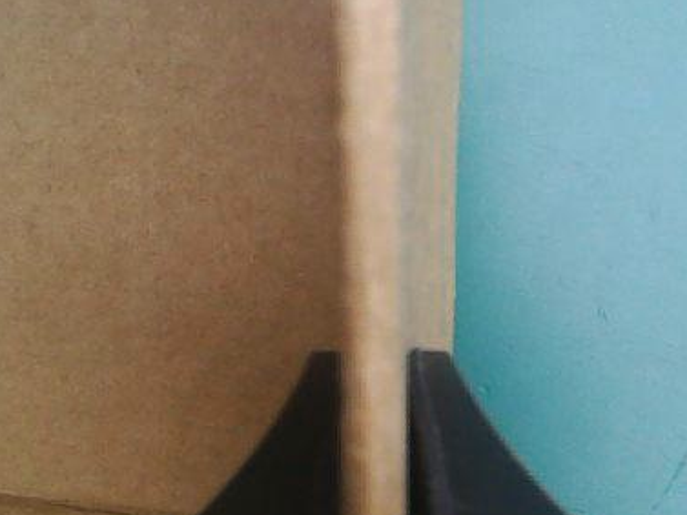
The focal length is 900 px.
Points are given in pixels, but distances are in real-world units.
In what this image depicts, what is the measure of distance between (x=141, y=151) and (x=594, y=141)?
19.2cm

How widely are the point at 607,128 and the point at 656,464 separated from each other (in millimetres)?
115

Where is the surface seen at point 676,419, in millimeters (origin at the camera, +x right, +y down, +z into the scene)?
(112, 54, 306)

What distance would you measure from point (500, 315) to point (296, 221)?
161mm

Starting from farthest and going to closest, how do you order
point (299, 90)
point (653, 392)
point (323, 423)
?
point (653, 392) → point (299, 90) → point (323, 423)

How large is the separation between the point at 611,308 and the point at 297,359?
0.167 meters

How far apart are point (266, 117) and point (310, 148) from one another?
10 millimetres

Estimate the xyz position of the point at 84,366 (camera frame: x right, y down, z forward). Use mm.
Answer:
(-52, 22, 185)

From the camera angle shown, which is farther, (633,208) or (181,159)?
(633,208)

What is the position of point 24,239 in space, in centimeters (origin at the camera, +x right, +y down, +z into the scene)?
(-6.3, -0.4, 18.0)

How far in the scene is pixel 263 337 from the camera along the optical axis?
0.178 metres

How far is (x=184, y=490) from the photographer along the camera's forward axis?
0.190 metres

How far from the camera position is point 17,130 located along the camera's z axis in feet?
0.570

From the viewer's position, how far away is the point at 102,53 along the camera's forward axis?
0.168 metres

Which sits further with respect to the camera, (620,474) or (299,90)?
(620,474)

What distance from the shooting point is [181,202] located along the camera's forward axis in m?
0.174

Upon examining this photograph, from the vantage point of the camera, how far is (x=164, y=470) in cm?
18.9

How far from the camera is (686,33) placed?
1.024ft

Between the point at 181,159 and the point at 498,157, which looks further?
the point at 498,157

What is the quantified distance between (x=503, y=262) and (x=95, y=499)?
171 millimetres

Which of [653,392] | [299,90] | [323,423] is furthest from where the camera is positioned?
[653,392]

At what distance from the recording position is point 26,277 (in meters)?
0.182

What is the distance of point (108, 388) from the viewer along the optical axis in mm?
186
